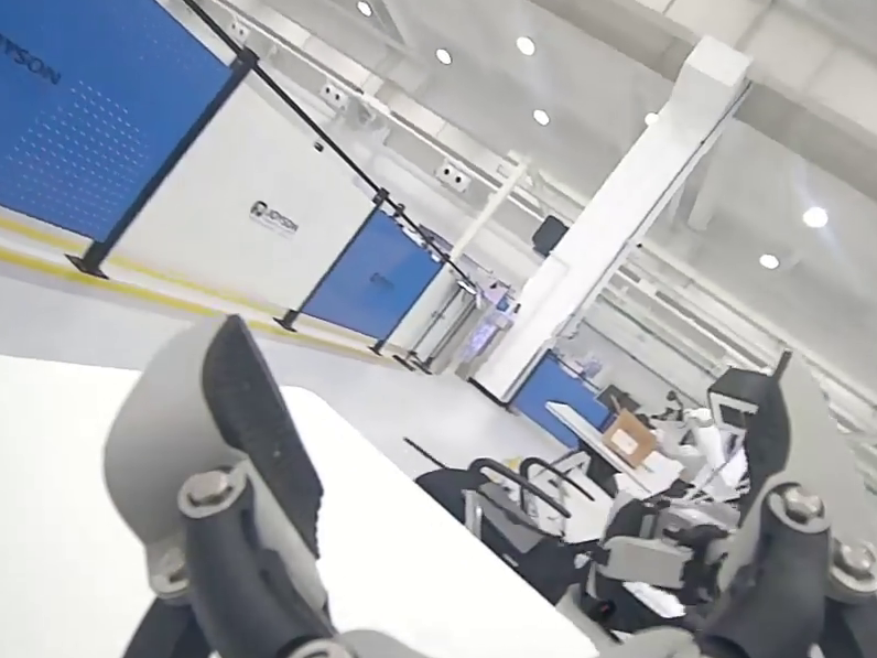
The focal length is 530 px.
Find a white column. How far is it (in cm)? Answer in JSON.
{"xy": [710, 82], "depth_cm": 369.6}
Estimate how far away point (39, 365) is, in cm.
43.2
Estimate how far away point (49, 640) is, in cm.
25.1
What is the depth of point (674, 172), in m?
4.013
